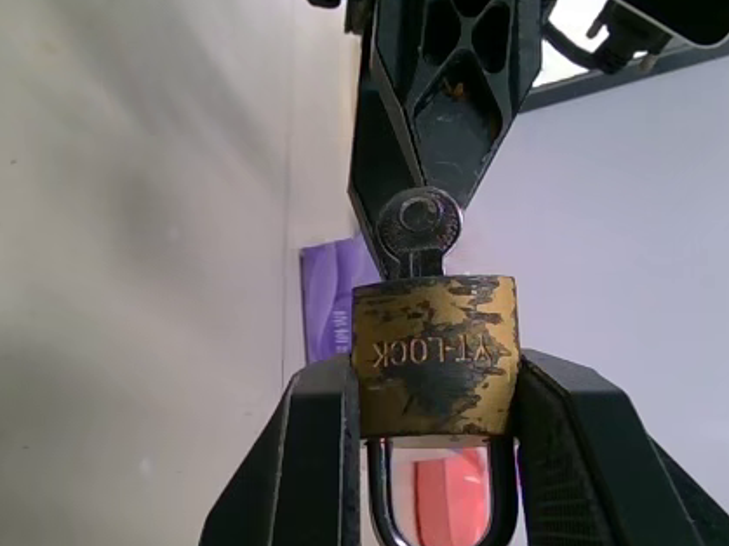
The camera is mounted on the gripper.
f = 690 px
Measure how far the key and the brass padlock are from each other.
Looks like 2.2cm.
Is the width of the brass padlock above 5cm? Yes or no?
No.
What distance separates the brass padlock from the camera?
Looks like 9.4cm.
